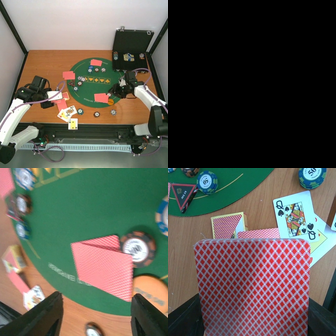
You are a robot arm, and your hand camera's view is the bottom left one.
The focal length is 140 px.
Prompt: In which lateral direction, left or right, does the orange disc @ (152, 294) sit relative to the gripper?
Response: Right.

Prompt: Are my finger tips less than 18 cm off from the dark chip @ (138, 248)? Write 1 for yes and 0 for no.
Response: 1

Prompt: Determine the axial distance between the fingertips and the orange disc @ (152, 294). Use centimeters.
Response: About 4.7 cm.

